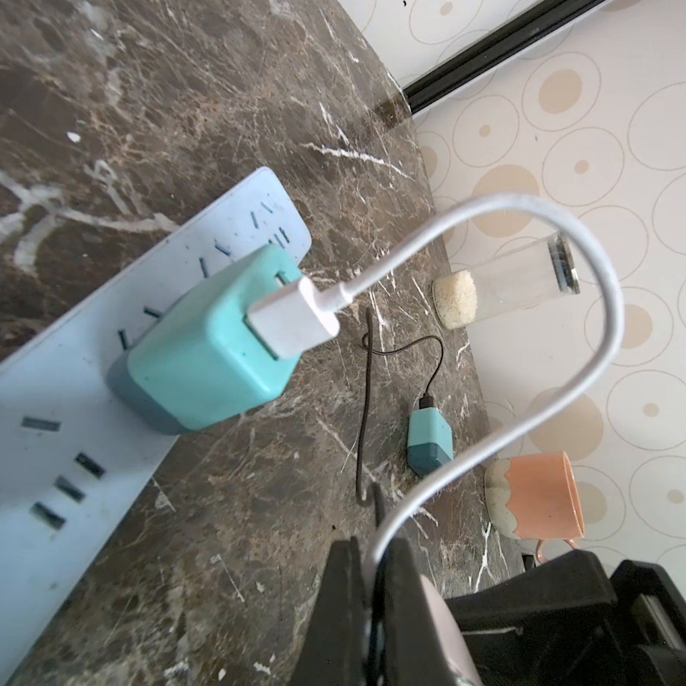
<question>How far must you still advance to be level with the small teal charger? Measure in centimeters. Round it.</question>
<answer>~17 centimeters</answer>
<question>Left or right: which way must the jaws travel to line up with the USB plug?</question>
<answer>Left</answer>
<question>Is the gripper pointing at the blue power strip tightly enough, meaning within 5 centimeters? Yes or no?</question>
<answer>No</answer>
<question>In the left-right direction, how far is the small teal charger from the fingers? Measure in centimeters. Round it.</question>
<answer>Right: 5 centimeters</answer>
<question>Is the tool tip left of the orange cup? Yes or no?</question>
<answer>Yes</answer>
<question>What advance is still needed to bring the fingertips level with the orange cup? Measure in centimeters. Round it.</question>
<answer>~25 centimeters</answer>
